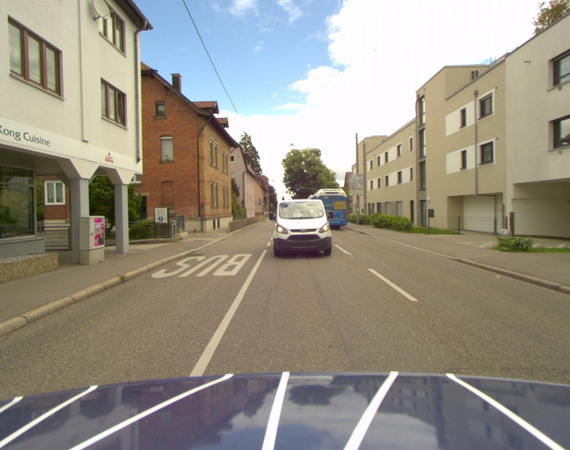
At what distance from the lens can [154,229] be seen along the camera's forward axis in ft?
58.0

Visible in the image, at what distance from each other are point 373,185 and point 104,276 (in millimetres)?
40409

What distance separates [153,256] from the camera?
1237cm

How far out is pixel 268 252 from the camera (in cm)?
1298

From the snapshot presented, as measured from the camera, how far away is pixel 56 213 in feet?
77.2

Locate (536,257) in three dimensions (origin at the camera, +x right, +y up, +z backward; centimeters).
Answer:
(768, -97, -978)

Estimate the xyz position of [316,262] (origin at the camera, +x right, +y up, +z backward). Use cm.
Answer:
(99, -116, -1008)

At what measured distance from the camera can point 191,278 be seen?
27.6 feet

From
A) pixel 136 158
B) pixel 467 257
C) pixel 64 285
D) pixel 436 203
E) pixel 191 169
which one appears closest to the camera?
pixel 64 285

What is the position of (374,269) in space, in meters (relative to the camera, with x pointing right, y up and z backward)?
(2.52, -1.24, -9.01)

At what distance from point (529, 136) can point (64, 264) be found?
811 inches

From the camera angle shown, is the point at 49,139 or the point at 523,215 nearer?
the point at 49,139

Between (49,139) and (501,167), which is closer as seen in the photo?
(49,139)

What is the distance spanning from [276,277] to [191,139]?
17.9m

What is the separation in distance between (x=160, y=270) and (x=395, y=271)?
684 cm

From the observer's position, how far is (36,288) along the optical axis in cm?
721

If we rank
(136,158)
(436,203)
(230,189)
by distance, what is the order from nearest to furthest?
(136,158) → (436,203) → (230,189)

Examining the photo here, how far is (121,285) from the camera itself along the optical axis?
7633 millimetres

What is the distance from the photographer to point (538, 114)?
48.9ft

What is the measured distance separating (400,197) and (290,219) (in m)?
25.9

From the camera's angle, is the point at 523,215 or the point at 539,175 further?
the point at 523,215

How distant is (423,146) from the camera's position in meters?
28.4

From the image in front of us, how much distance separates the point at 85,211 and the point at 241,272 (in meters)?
5.17
